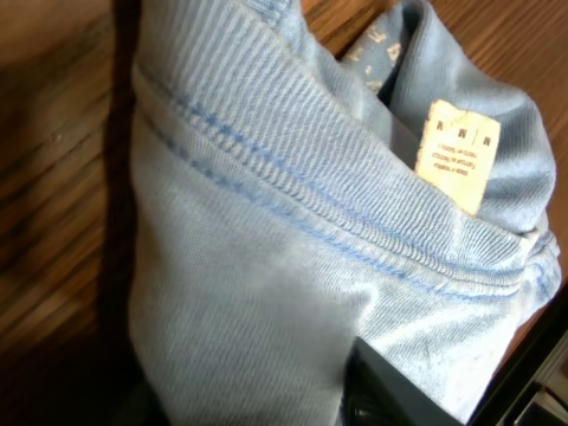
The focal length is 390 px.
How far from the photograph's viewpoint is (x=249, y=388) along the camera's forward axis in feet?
0.230

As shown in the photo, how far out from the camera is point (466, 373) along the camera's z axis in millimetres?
119

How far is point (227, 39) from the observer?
6.2 cm

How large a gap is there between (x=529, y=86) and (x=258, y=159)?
0.163 meters

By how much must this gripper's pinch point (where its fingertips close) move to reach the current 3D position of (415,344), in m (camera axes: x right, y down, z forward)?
(0.041, 0.000, 0.006)

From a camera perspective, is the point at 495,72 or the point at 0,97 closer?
the point at 0,97

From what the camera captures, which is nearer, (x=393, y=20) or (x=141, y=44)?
(x=141, y=44)

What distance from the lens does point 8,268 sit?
2.88 inches

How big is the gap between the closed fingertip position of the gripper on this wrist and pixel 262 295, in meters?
0.030

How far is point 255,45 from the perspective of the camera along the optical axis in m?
0.064

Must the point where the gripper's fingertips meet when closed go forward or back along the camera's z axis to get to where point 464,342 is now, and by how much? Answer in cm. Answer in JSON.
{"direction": "forward", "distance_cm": 1.8}

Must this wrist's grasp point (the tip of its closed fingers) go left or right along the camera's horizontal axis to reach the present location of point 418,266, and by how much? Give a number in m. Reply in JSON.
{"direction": "right", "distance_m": 0.038}

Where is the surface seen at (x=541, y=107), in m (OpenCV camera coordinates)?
(0.122, -0.050, 0.189)

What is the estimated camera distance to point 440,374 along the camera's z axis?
111mm

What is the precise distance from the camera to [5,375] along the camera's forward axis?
80 mm

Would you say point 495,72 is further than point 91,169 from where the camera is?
Yes

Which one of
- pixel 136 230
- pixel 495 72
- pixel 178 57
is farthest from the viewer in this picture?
pixel 495 72

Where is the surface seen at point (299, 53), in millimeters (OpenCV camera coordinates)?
(3, -34, 82)

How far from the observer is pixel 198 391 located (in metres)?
0.068

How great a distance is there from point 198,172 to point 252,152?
0.033 ft

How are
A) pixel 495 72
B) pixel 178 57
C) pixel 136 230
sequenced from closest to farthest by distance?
pixel 178 57
pixel 136 230
pixel 495 72

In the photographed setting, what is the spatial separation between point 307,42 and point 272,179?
0.113 ft

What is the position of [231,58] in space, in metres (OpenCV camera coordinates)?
(-0.009, -0.026, 0.063)

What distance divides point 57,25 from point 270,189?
47 mm

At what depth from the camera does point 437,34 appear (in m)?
0.102

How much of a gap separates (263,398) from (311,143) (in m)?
0.048

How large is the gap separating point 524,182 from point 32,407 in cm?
14.3
